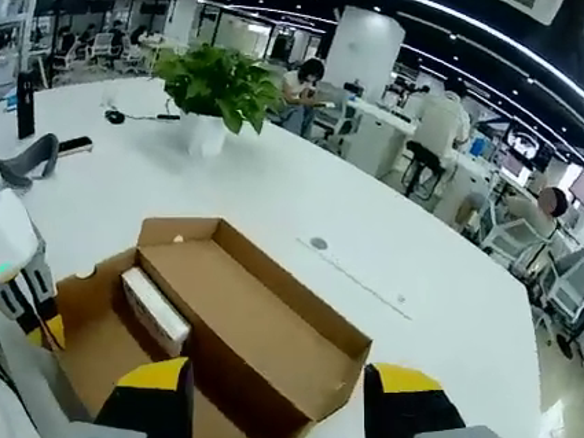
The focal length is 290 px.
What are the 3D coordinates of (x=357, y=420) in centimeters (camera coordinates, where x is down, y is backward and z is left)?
(22.1, -25.9, -7.9)

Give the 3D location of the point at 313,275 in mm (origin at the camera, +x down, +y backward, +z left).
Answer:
(77, -396, -31)

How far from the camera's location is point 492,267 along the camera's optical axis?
1.647 feet

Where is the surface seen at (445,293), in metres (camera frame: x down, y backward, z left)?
(0.118, -0.423, -0.258)

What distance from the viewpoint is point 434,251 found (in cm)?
49.0

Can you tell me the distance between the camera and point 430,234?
524 mm

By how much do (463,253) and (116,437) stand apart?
0.605 m

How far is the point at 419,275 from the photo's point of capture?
440 mm

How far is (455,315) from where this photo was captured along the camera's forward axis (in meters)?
0.394

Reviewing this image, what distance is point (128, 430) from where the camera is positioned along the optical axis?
0.146ft

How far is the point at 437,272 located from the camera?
0.452 metres

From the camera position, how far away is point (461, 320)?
0.388 m

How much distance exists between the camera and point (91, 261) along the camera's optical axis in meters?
0.325
